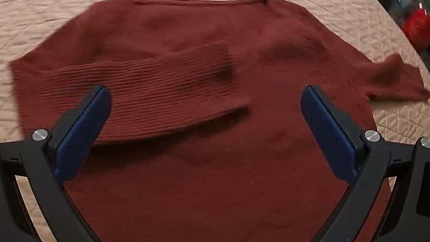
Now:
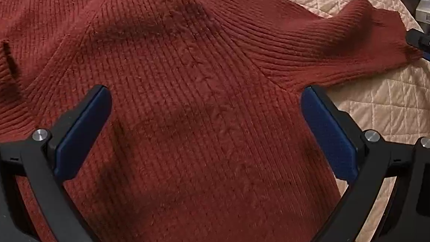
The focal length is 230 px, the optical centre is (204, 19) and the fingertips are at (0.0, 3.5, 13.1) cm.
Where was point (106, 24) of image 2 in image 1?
[279, 45]
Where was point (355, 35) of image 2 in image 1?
[391, 75]
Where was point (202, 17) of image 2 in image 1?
[323, 51]
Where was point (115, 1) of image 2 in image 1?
[281, 34]
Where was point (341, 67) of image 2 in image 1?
[382, 91]
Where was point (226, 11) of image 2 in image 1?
[332, 50]
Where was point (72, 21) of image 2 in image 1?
[255, 39]
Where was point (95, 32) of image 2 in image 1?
[272, 49]
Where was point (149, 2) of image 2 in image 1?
[299, 38]
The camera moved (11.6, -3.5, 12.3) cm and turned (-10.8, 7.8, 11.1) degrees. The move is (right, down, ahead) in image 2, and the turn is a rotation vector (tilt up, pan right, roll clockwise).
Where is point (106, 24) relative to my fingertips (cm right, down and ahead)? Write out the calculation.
Match in image 1: (279, 45)
Lens distortion: too large to triangulate
Depth by eye ≈ 14.1 cm
Right of the camera ≈ -6.4 cm
Down from the camera ≈ 0.3 cm
Offset = (right, down, depth) − fingertips = (-6.4, 0.3, 14.1) − (0.0, 3.5, 13.1) = (-6.4, -3.2, 1.0) cm
Between the fingers? no
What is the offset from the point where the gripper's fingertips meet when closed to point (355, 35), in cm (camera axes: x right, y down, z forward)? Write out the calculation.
Match in image 1: (391, 75)
Lens distortion: too large to triangulate
Depth by eye ≈ 17.1 cm
Right of the camera ≈ 13.4 cm
Down from the camera ≈ 1.4 cm
Offset = (right, down, depth) − fingertips = (13.4, 1.4, 17.1) − (0.0, 3.5, 13.1) = (13.4, -2.1, 4.0) cm
Between the fingers? no
